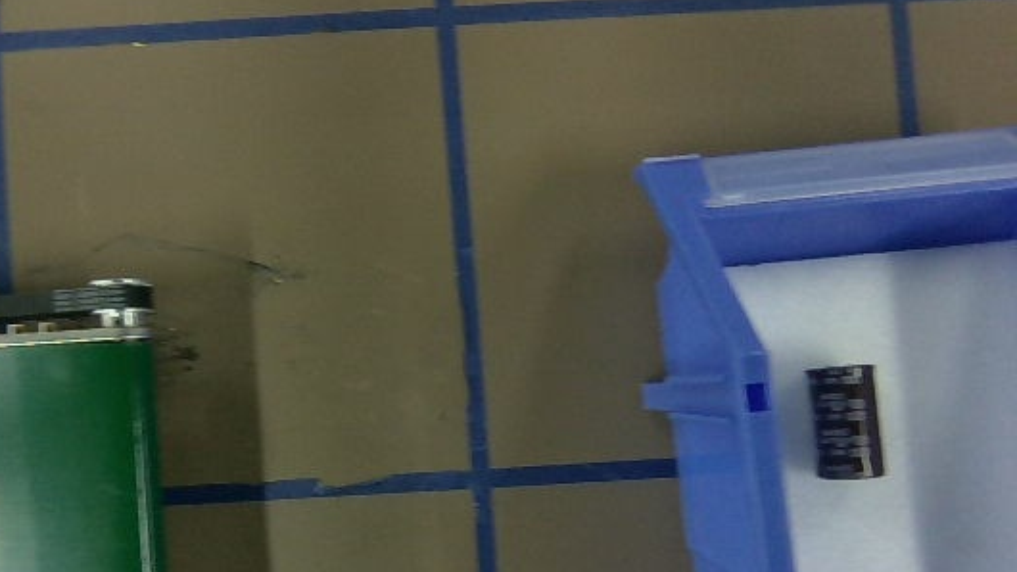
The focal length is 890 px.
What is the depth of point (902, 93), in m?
0.46
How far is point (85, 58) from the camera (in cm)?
46.2
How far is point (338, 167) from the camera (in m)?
0.46
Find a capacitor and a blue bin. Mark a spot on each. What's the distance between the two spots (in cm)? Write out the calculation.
Capacitor: at (845, 388), depth ≈ 41.5 cm
Blue bin: at (943, 190), depth ≈ 40.3 cm
Offset in the image plane ≈ 9.9 cm
Depth offset = 41.5 − 40.3 = 1.2 cm
Straight-line distance = √(offset in the image plane² + depth offset²) = √(9.9² + 1.2²) = 10.0 cm
